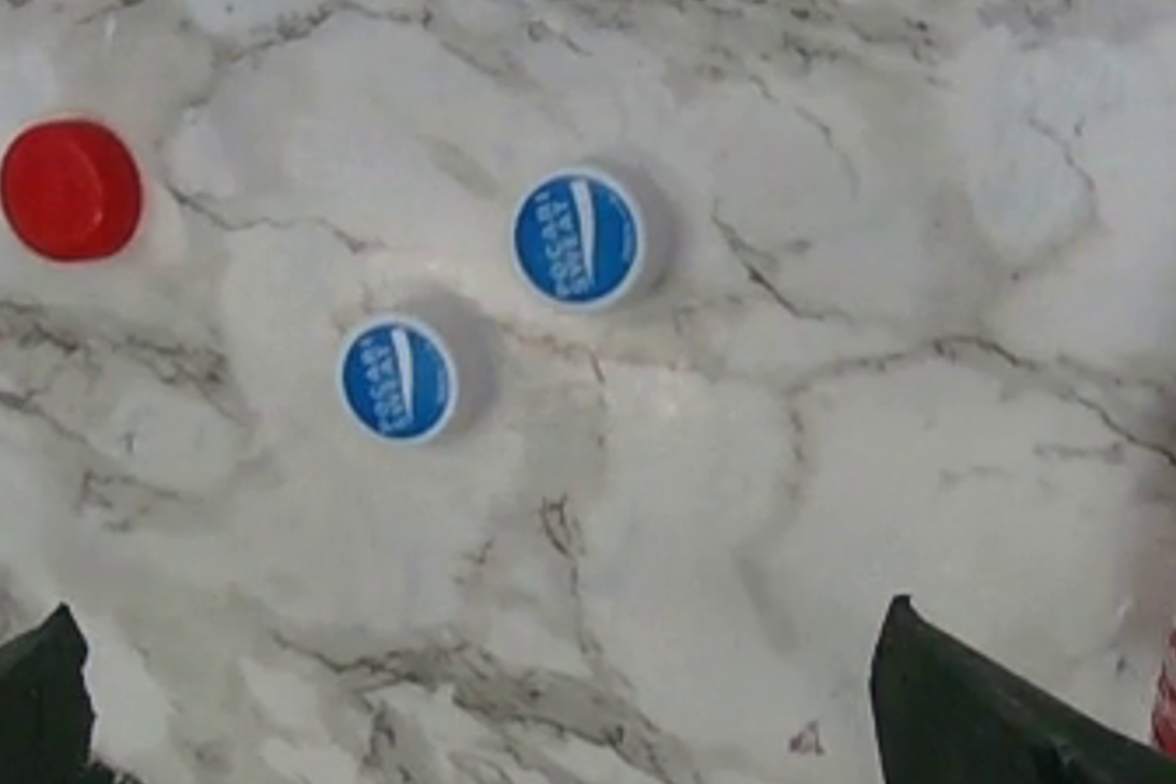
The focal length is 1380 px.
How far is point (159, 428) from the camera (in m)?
0.328
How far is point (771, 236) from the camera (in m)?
0.266
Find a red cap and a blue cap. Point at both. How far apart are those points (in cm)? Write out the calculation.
Red cap: pixel (71, 187), depth ≈ 30.5 cm
Blue cap: pixel (397, 362), depth ≈ 28.4 cm
Gap across the image ≈ 8.5 cm
Depth gap = 30.5 - 28.4 = 2.1 cm
Straight-line distance = sqrt(gap across the image^2 + depth gap^2) = sqrt(8.5^2 + 2.1^2) = 8.8 cm
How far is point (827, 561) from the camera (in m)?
0.279
